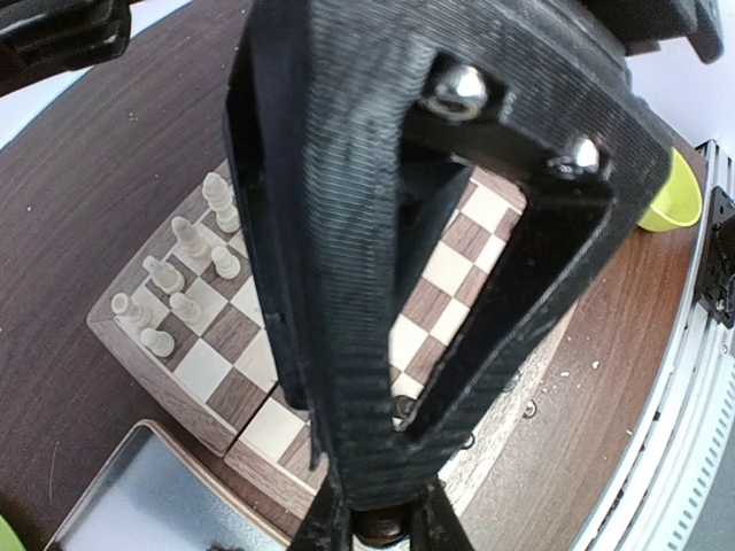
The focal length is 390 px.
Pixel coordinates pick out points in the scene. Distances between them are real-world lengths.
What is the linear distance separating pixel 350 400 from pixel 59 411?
313 millimetres

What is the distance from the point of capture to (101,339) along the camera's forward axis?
0.731 ft

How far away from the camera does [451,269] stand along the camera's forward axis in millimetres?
265

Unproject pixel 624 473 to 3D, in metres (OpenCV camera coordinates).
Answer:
(0.204, 0.155, 0.250)

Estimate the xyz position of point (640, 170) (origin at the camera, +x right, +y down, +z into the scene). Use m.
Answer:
(0.040, -0.018, 0.048)

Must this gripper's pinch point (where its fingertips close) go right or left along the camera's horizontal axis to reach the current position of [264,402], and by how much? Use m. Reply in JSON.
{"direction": "left", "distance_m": 0.070}

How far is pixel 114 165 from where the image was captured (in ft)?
0.969

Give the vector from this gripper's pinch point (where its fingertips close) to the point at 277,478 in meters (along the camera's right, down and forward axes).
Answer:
(-0.062, 0.063, 0.115)

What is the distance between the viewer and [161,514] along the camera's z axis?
0.209 metres

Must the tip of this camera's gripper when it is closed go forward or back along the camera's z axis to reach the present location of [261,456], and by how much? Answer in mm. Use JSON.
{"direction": "forward", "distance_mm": 119}

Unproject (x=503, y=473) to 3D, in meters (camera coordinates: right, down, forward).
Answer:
(0.090, 0.134, 0.245)

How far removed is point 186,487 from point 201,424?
57mm

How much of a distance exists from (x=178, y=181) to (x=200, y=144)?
43 mm

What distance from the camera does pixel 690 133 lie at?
42.5 centimetres

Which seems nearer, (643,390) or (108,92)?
(643,390)

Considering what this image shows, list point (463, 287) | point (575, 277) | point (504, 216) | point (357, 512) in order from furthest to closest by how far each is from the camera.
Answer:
point (504, 216)
point (463, 287)
point (357, 512)
point (575, 277)

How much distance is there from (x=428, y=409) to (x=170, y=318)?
22.7 centimetres

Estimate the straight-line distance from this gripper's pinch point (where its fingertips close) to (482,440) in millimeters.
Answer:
159

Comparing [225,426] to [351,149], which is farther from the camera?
[225,426]

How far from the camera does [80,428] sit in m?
0.221

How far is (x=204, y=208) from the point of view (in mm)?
263

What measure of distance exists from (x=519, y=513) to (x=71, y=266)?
0.409 metres

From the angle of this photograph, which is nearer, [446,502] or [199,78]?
[446,502]

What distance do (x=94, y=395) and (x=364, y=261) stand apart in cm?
29.9

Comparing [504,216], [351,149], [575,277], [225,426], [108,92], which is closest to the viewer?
[351,149]

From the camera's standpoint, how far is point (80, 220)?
0.274m

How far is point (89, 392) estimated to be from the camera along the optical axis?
0.231m
